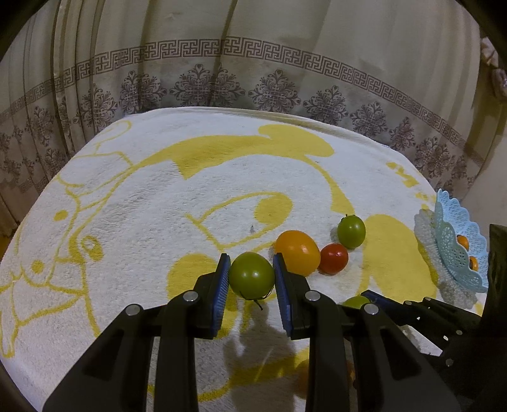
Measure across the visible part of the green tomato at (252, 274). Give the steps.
True size ≈ 2.8 cm
Endpoints: (240, 297), (263, 256)
Size in pixels = √((263 - 240)² + (297 - 256)²) = 47 px
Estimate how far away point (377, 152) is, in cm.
37.4
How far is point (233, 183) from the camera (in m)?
0.236
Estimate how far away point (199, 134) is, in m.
0.300
